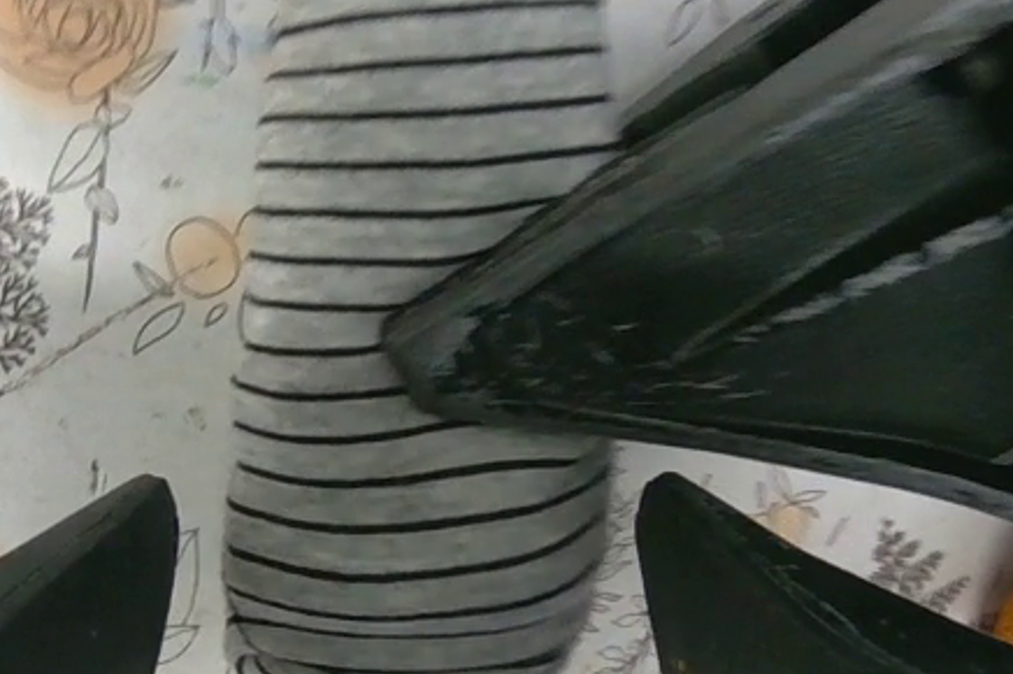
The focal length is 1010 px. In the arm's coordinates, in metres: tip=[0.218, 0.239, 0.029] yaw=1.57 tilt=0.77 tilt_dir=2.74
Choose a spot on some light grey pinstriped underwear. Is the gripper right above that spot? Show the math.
Light grey pinstriped underwear: pixel (368, 468)
Going straight down, the gripper lands at: (403, 497)
Gap right in the picture ≈ -0.008 m
Gap up in the picture ≈ 0.007 m
Picture right, in the arm's axes = (cos(yaw), sin(yaw)) = (cos(1.57), sin(1.57)) = (0.001, 1.000)
Picture up, in the arm's axes = (-sin(yaw), cos(yaw)) = (-1.000, 0.001)
Move = gap right × picture right + gap up × picture up = -0.008 × (0.001, 1.000) + 0.007 × (-1.000, 0.001) = (-0.007, -0.008) m
Target = tip + move = (0.218, 0.239) + (-0.007, -0.008) = (0.211, 0.231) m
Distance to move = √((-0.007)² + (-0.008)²) = 0.011 m
Lined up (within 0.02 m)? 0.011 < 0.02, so yes
